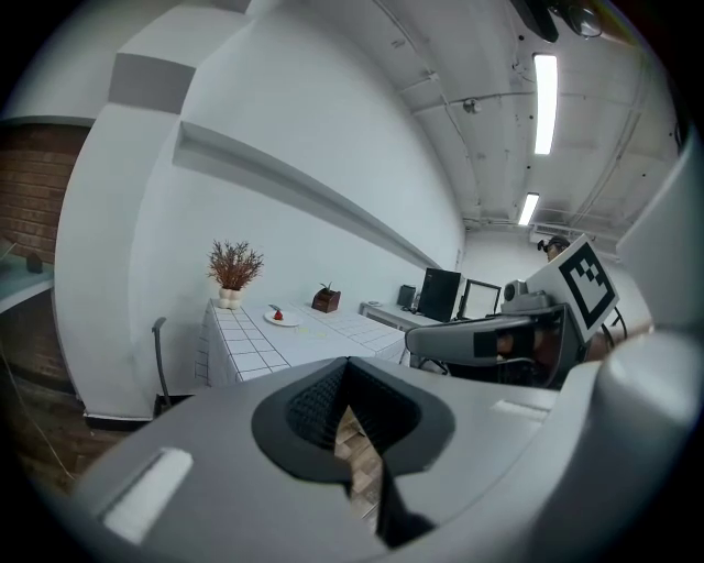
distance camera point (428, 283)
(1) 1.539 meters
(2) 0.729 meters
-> 1
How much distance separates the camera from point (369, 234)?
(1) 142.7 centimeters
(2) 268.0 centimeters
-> 1
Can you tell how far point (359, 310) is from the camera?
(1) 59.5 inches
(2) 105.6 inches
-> 1
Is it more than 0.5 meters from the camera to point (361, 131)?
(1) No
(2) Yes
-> 2
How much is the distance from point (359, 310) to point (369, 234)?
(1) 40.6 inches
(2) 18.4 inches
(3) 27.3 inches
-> 3
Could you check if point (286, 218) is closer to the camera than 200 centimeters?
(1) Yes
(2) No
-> 1
